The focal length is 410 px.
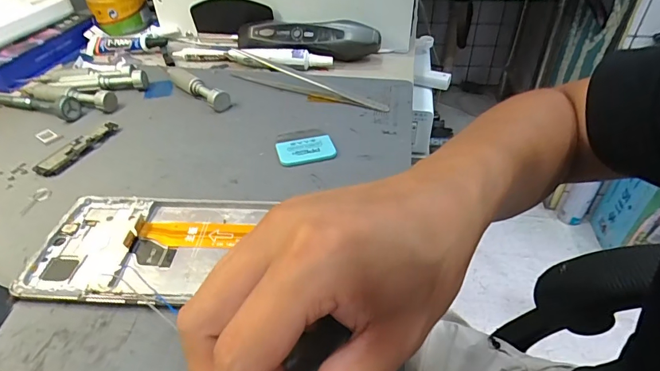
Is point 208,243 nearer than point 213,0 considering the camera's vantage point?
Yes

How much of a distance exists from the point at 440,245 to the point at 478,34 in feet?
6.656

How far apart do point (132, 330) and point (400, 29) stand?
1.346 feet

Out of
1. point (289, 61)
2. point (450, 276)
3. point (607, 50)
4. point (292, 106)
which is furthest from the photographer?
point (607, 50)

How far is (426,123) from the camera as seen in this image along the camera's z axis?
0.849 meters

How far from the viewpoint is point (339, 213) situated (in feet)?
0.456

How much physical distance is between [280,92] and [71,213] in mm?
195

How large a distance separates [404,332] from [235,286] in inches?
2.36

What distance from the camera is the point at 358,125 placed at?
0.323m

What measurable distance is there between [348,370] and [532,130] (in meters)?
0.192

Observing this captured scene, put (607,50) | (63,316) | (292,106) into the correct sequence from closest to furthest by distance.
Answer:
(63,316)
(292,106)
(607,50)

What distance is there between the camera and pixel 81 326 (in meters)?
0.193

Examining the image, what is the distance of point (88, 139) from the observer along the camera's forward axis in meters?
0.307

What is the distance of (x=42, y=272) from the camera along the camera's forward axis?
0.698 feet

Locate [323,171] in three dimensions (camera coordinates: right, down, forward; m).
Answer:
(-0.005, -0.010, 0.280)

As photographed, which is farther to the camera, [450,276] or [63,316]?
[63,316]

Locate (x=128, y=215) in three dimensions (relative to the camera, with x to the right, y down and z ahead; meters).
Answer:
(-0.121, 0.018, 0.246)

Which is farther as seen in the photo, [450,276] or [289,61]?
[289,61]

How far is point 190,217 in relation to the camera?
0.800 ft

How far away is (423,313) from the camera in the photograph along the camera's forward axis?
0.471 ft

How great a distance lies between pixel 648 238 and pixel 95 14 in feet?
4.428

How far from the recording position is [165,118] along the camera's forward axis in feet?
1.123

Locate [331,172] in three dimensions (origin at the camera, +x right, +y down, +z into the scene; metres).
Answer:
(0.001, -0.009, 0.281)
